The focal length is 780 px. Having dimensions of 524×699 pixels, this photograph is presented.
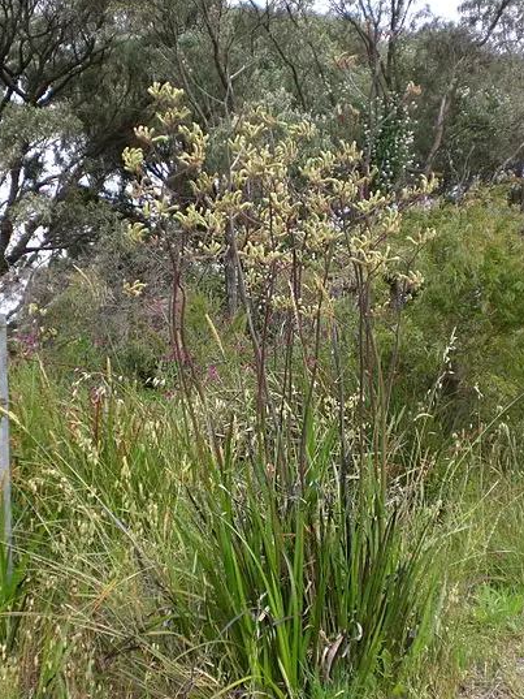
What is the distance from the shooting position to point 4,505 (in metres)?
2.87

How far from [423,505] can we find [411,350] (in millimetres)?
2047

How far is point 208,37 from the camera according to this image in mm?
16912

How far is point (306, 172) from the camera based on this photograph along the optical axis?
2.43m

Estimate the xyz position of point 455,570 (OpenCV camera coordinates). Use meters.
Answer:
(0.82, 0.94, 3.29)

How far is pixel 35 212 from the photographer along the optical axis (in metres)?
16.8

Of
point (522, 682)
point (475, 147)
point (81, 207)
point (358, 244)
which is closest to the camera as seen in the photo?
point (358, 244)

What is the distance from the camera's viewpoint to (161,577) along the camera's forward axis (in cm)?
254

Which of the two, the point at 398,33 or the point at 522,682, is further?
the point at 398,33

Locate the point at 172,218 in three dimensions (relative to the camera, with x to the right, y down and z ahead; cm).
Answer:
(-28, -41, 245)

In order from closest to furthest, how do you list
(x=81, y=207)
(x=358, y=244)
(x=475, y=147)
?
1. (x=358, y=244)
2. (x=81, y=207)
3. (x=475, y=147)

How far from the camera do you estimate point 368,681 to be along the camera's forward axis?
2533mm

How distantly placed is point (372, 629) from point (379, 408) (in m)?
0.73

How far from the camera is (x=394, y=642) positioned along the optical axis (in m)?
2.66

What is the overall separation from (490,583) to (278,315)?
163cm

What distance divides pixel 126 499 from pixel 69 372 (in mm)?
2362

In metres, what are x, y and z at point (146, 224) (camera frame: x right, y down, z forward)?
(-0.40, -0.44, 2.72)

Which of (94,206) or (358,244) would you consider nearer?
(358,244)

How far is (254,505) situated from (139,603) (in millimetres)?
531

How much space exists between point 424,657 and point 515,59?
2377cm

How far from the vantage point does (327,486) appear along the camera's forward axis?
9.40ft

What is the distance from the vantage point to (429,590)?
8.91 ft

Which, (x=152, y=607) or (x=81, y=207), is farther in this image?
(x=81, y=207)
